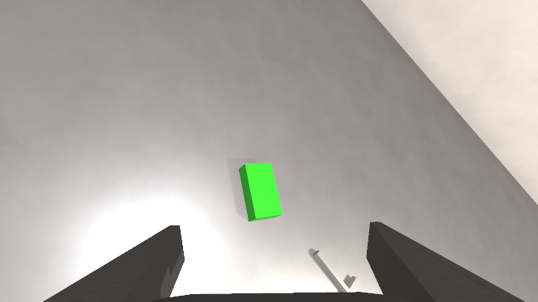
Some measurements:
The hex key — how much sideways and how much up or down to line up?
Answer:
I'd say 6.6 cm right and 13.6 cm down.
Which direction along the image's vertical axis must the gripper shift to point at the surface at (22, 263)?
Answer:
Go down.
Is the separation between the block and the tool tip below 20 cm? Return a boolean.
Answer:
True
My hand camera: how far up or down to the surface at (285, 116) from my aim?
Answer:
Shift 1.5 cm up to line up.
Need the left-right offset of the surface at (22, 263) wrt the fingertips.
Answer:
That's 16.6 cm left.
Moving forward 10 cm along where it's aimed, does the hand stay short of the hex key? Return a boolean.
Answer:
True
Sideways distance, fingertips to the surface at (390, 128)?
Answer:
19.6 cm right, more or less.
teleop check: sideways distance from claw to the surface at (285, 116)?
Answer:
For the surface at (285, 116): 1.6 cm right.
